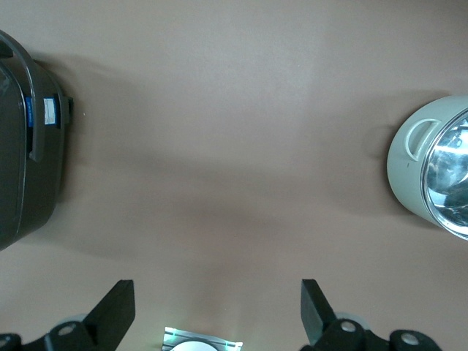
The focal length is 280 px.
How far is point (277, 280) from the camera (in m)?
0.65
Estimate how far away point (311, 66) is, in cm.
54.9
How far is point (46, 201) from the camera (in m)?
0.53
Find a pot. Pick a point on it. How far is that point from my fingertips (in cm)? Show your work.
Where the fingertips would meet: at (218, 285), depth ≈ 16.4 cm
Pot: at (416, 176), depth ≈ 47.7 cm
Forward = object depth − fingertip depth = 47.7 − 16.4 = 31.3 cm
Right of the fingertips ≈ 31.6 cm
Down from the fingertips ≈ -6.6 cm
Straight-line distance = √(forward² + right² + down²) = √(31.3² + 31.6² + (-6.6)²) = 45.0 cm
